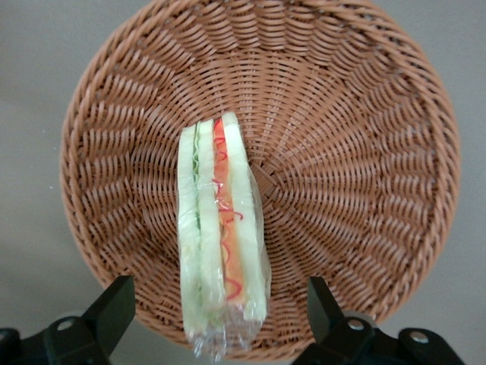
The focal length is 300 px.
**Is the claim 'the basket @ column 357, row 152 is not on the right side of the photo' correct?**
no

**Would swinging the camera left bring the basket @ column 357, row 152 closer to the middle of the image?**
no

